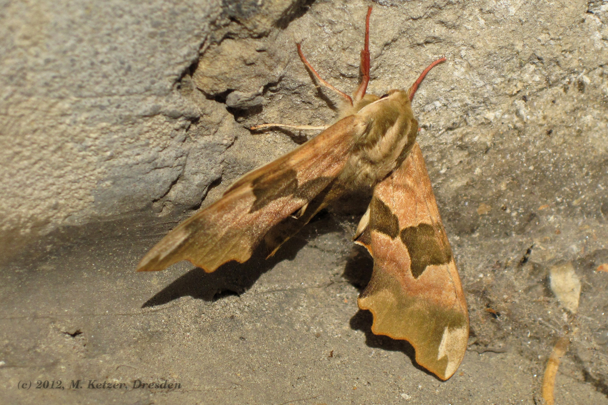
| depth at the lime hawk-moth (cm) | 8.4 |
